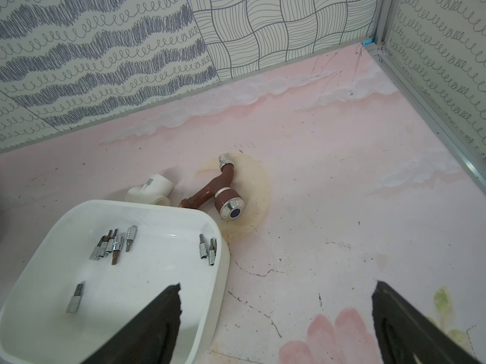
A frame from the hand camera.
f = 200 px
Q: from the fingertips, is the brown tap near (229, 202) under 300 millimetres away
A: yes
